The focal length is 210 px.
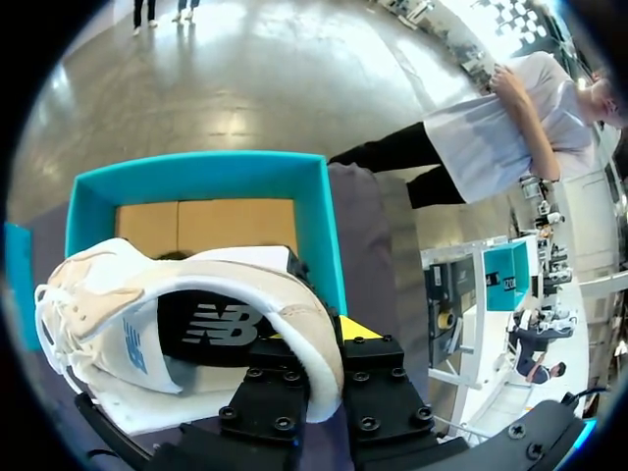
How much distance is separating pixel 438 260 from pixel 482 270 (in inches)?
11.63

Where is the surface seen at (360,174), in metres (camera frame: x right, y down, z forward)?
(0.075, -0.152, 0.449)

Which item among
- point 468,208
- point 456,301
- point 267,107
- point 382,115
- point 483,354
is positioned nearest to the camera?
point 483,354

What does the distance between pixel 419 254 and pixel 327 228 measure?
0.347m

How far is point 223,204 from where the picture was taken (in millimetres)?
316

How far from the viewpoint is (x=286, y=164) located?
0.808 ft

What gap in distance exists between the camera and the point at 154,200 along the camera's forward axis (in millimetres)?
252

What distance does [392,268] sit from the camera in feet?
1.455

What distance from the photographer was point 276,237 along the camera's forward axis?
347 millimetres

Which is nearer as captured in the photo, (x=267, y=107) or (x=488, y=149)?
(x=488, y=149)

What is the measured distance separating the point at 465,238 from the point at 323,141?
185.0 centimetres

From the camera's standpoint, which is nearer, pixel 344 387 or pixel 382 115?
pixel 344 387

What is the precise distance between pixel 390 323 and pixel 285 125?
1387 millimetres

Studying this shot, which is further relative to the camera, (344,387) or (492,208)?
(492,208)

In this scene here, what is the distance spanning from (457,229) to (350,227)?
6.679 feet

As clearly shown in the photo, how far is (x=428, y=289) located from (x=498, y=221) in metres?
2.899

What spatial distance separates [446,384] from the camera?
157.9cm

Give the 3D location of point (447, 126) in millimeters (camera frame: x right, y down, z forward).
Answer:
(416, -399, 546)

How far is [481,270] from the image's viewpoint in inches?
29.44

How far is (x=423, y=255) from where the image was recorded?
1.122 m

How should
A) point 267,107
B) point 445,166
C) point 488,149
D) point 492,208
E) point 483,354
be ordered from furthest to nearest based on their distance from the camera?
point 492,208 → point 267,107 → point 483,354 → point 445,166 → point 488,149

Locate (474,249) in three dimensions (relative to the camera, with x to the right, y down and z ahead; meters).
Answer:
(0.680, 0.039, 0.785)

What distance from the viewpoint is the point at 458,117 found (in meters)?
0.500
